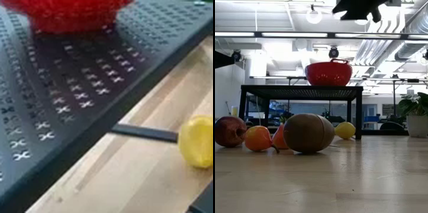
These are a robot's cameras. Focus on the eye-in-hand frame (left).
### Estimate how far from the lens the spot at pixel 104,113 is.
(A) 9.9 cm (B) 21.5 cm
(B)

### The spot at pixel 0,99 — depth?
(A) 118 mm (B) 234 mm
(B)

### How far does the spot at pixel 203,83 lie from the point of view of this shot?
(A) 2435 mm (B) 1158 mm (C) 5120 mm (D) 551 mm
(D)

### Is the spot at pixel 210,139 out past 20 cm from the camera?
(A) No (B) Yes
(B)

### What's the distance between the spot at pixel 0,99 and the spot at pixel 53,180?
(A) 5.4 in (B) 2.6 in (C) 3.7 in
(B)

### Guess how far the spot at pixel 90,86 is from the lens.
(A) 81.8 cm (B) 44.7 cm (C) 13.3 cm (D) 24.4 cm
(D)

